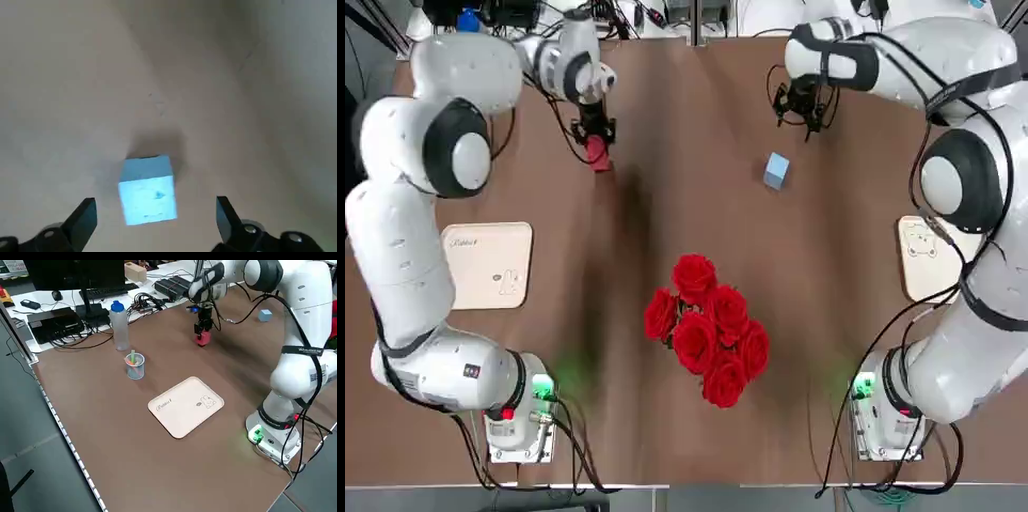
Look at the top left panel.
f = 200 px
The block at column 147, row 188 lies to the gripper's left.
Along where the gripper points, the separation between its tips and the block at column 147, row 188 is 7.6cm.
